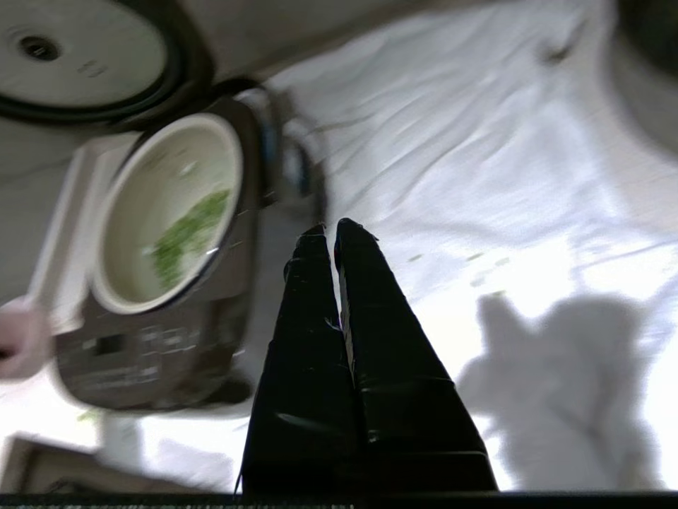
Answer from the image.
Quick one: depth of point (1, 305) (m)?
approx. 0.732 metres
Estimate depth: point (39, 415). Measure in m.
approx. 0.717 metres
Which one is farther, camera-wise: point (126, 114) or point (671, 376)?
point (126, 114)
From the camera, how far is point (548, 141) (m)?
approx. 0.484 metres
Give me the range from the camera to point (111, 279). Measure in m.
approx. 0.510 metres
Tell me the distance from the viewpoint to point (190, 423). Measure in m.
approx. 0.548 metres
